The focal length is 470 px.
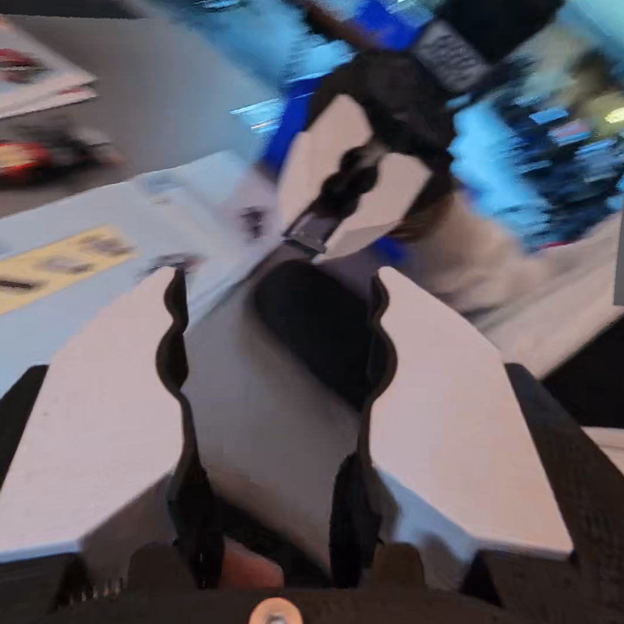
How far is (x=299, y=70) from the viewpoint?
132.34 inches

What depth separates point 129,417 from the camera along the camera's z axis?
0.255 ft

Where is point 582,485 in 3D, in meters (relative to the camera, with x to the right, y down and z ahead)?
(0.039, 0.025, 0.072)

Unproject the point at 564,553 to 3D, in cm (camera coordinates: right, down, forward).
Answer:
(3.2, 3.1, 6.3)

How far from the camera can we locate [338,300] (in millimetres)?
422

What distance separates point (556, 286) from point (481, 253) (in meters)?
0.06

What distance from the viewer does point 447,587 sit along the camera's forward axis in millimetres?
69

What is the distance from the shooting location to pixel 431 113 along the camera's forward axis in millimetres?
282

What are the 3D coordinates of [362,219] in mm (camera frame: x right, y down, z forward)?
(24, -47, 237)

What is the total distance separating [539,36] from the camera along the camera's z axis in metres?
4.46

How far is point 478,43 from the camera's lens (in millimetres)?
254

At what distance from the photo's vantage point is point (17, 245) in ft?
0.93

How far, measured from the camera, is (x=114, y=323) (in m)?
0.10
